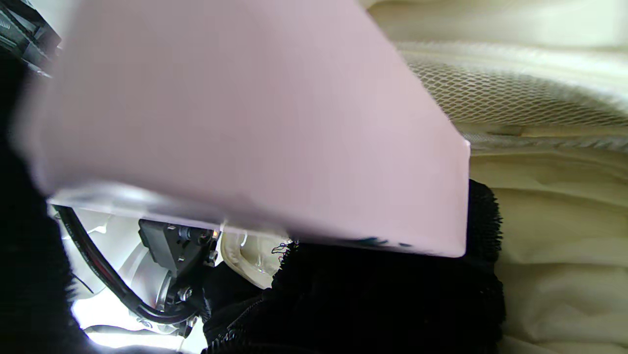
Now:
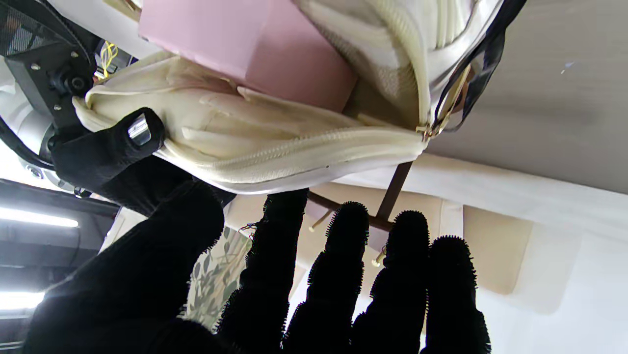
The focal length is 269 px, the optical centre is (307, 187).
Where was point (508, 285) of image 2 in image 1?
out of view
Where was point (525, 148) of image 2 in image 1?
out of view
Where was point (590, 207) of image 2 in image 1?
out of view
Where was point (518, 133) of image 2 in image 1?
out of view
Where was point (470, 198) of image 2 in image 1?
out of view
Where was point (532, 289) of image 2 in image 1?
out of view
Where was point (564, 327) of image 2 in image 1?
out of view
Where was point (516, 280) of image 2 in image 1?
out of view
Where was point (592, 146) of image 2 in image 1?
out of view
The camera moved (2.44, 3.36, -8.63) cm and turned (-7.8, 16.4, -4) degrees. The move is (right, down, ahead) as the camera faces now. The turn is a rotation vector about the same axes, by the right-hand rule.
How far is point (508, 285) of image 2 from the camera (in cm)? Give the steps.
Match in image 1: out of view, so can't triangulate
Depth by eye ≈ 38.1 cm
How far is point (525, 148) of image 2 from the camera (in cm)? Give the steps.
Match in image 1: out of view, so can't triangulate
Depth by eye ≈ 34.6 cm
